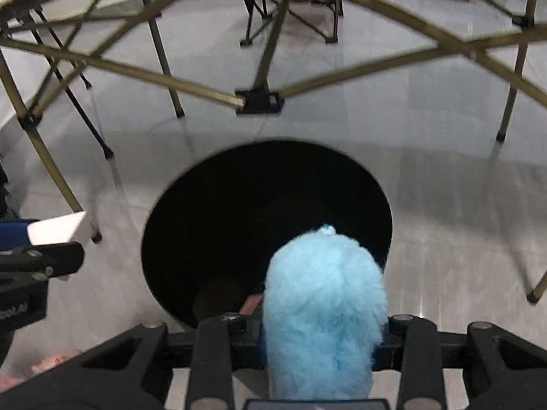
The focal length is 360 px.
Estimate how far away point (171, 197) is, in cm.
33.4
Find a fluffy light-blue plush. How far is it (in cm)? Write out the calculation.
Location: (326, 298)
Endpoints: (262, 313), (387, 313)
Apparent span = 387 - 262 = 125 px
True span ≈ 3.4 cm
Distance = focal length * true span / apparent span = 360 * 3.4 / 125 = 9.8 cm
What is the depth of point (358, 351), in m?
0.09
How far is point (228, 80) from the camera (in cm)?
102.8
